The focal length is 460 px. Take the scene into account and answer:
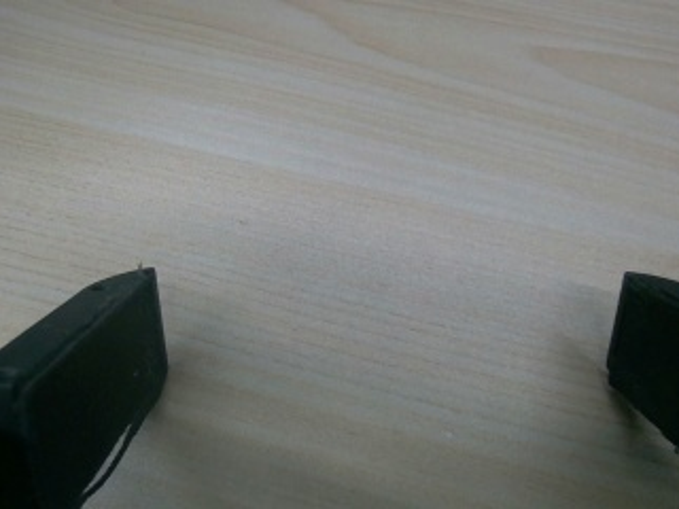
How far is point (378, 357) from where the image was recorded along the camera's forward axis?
0.329 feet

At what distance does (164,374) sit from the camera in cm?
9.2

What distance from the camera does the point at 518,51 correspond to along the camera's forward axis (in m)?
0.146

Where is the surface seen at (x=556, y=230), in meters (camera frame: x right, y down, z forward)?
(0.055, -0.006, 0.116)

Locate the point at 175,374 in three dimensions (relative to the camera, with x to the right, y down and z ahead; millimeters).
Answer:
(-35, 26, 98)

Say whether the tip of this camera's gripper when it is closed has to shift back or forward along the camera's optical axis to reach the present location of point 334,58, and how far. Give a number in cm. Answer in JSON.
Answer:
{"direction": "forward", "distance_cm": 3.2}

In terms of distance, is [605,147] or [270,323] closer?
[270,323]

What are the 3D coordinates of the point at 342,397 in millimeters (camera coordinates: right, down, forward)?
(1, 30, 96)

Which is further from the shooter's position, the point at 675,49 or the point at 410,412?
the point at 675,49

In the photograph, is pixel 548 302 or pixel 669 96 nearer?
pixel 548 302

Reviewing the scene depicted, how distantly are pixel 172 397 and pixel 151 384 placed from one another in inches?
0.72

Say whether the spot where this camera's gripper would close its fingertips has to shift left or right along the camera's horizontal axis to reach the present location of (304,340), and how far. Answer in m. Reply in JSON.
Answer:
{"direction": "left", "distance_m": 0.018}

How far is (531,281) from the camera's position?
0.109 m

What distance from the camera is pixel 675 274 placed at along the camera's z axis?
0.361 ft

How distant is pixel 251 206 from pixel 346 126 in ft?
0.121

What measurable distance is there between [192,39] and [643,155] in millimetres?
140

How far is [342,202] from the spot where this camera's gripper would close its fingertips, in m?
0.025

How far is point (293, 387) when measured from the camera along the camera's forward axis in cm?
9.7

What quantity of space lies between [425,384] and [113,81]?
0.124 metres

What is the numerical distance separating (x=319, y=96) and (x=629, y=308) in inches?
3.85

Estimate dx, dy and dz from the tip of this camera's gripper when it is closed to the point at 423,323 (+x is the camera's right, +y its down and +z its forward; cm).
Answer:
(0.9, 0.7, -0.8)

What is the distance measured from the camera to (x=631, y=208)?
119mm

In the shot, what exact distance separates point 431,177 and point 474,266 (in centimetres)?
2.8

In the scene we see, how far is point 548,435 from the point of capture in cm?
9.3

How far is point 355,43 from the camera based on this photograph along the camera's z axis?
0.147 meters
